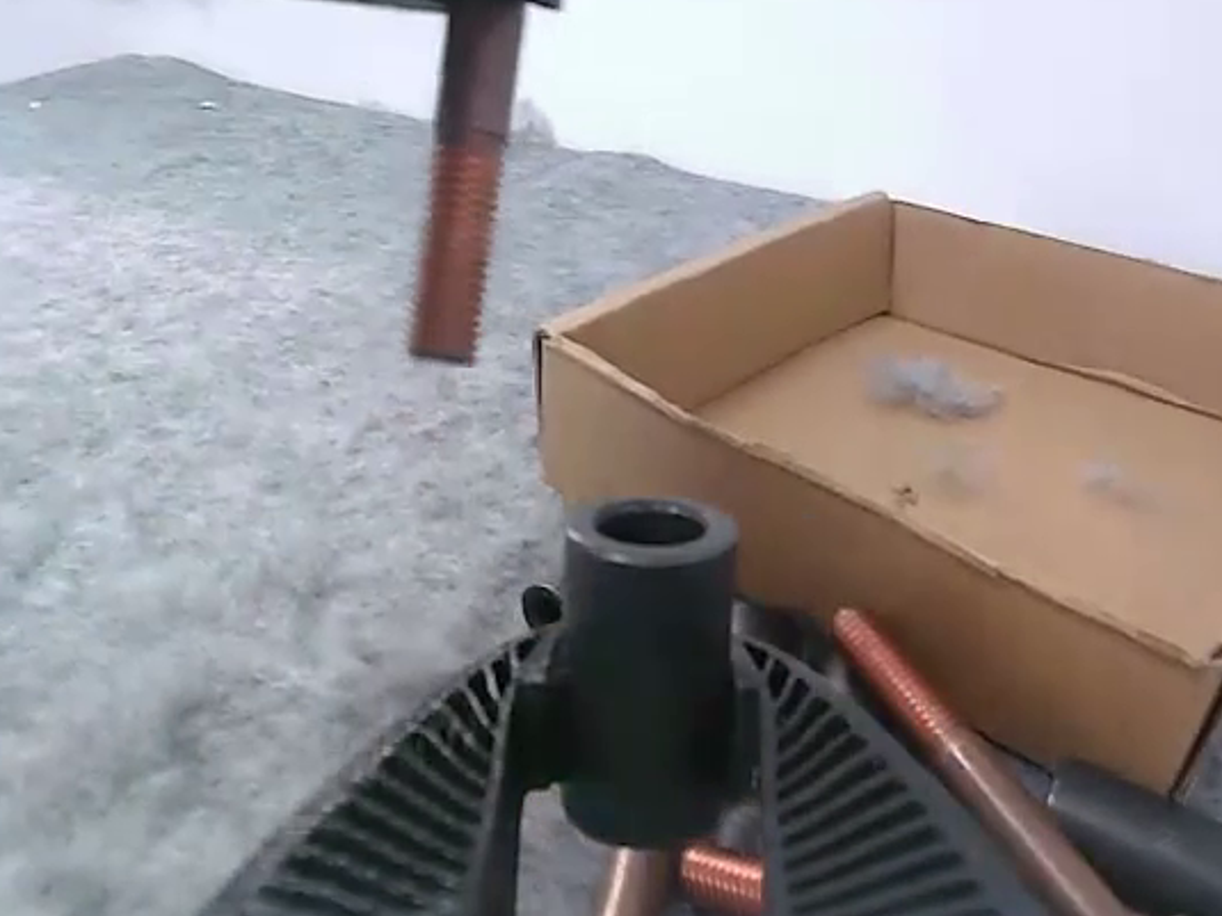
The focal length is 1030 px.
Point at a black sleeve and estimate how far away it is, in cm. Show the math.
Location: (645, 579)
Endpoints: (644, 499), (644, 848)
Size in the image = 848 - 499 = 349 px
True size: about 3.7 cm
Distance from the camera = focal length * true size / size in the image = 1030 * 3.7 / 349 = 10.9 cm
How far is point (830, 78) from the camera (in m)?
0.397
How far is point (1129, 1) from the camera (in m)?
0.335
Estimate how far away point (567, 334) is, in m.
0.231
